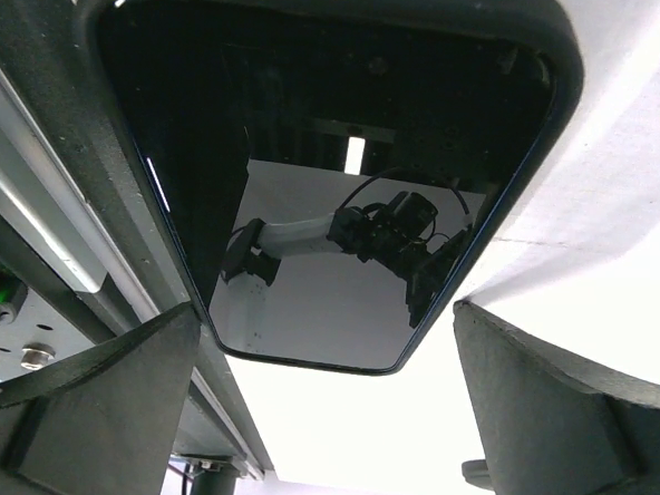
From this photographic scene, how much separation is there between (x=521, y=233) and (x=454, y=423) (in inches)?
7.66

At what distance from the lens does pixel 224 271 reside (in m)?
0.128

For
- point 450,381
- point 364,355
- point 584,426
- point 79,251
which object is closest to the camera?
point 584,426

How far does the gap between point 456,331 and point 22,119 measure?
0.134 m

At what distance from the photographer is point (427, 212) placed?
9.8cm

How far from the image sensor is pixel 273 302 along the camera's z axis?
0.141 metres

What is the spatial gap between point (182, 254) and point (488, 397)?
9.2 cm

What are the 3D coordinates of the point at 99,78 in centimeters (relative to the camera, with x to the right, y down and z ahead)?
(-4.2, -3.0, 7.9)

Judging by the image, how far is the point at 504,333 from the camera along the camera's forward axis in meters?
0.108

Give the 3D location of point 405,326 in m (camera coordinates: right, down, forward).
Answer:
(0.025, 0.026, 0.144)

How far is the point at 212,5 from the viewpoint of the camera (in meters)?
0.066

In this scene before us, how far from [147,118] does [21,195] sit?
0.058 metres

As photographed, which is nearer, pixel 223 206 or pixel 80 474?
pixel 80 474

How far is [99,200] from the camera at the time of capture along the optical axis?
0.408 feet

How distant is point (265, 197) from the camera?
0.329 ft

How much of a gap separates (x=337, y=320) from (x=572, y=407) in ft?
0.270

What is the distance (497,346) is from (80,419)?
93 mm

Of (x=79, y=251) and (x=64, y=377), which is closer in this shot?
(x=64, y=377)

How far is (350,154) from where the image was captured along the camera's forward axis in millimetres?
87

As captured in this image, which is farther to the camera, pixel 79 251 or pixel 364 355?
pixel 364 355

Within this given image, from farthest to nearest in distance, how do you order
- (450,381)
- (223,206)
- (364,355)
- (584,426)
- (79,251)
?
(450,381) > (364,355) > (79,251) > (223,206) > (584,426)

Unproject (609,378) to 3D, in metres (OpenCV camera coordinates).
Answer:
(0.052, 0.025, 0.080)

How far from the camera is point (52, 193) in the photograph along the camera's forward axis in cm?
12.2
